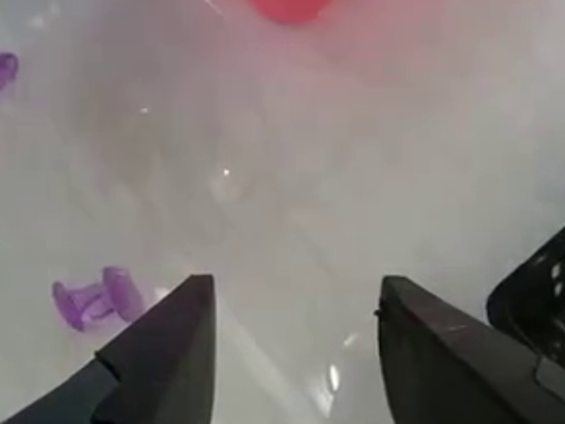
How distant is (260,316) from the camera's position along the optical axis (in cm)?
23.0

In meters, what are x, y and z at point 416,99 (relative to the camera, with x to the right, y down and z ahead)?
(0.048, -0.041, 0.230)

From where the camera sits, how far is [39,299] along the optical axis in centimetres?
25.9

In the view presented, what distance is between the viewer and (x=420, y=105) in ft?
0.75

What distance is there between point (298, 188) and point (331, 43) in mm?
59

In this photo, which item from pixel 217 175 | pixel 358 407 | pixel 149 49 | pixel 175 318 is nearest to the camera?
pixel 175 318

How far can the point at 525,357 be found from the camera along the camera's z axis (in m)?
0.08

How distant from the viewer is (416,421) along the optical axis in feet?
0.30

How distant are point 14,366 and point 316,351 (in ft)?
0.42

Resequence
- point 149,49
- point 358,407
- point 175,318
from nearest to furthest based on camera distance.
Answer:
point 175,318
point 358,407
point 149,49

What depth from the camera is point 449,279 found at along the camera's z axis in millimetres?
214

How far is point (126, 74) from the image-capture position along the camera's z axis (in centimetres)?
27.0

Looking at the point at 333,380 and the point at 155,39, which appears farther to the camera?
the point at 155,39

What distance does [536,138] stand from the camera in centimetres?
21.5

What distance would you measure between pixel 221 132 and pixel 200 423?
0.568 feet

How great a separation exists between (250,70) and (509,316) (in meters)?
0.14

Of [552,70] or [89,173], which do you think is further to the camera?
[89,173]

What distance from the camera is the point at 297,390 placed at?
22.1 cm

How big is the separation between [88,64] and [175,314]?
0.712 feet

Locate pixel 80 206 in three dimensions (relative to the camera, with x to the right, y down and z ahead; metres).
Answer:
(-0.086, -0.003, 0.263)

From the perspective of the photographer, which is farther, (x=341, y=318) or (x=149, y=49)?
(x=149, y=49)

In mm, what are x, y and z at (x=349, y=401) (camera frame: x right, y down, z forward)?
(22, 64, 215)

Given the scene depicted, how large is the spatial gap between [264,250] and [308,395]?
5.4 centimetres
